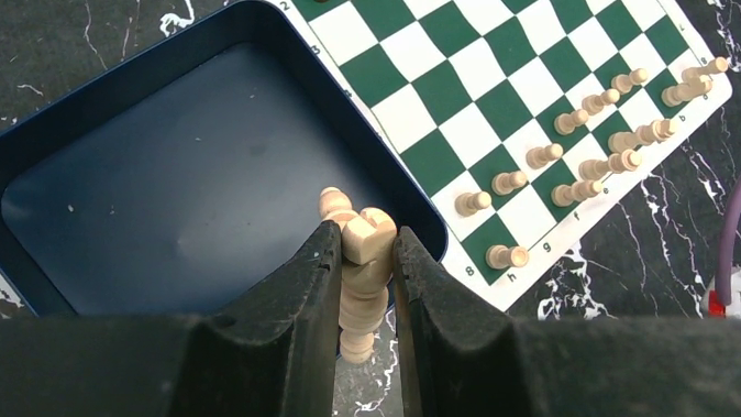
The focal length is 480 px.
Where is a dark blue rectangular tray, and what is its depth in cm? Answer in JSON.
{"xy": [134, 204], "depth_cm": 27.5}
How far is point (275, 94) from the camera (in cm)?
31.0
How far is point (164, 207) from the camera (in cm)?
28.0
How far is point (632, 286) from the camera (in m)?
0.365
